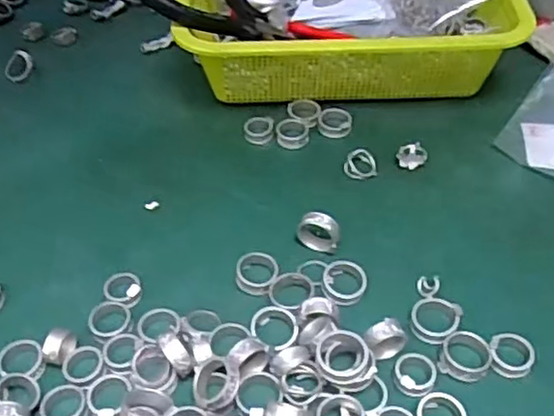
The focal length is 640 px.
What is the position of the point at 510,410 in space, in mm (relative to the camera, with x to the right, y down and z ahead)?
(124, 107, 342)

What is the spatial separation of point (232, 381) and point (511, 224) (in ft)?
0.732

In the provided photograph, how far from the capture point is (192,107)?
0.529 metres

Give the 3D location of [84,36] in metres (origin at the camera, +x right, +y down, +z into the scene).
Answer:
(-0.177, -0.158, 0.591)

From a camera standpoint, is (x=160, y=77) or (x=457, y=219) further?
(x=160, y=77)

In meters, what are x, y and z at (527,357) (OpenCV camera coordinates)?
(0.138, 0.083, 0.358)

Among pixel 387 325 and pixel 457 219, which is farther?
pixel 457 219

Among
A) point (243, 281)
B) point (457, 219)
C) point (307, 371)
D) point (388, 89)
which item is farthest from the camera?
point (388, 89)

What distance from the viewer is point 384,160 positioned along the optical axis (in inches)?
18.72

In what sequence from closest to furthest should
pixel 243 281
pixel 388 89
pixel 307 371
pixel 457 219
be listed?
pixel 307 371 → pixel 243 281 → pixel 457 219 → pixel 388 89

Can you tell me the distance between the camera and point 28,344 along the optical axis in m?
0.364

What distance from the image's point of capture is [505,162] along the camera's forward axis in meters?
0.479

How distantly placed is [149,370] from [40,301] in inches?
3.59

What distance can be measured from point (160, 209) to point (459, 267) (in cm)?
20.8

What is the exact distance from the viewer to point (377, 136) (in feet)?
1.634

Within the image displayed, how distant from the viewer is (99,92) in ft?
1.792

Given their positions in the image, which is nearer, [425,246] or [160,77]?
[425,246]

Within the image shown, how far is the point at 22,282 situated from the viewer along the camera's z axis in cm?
40.9

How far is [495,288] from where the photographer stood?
0.399 metres

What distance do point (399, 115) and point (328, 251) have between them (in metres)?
0.161

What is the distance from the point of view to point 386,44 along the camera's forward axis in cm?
50.3

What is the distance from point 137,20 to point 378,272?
35.8 centimetres

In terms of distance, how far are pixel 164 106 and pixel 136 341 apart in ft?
0.765
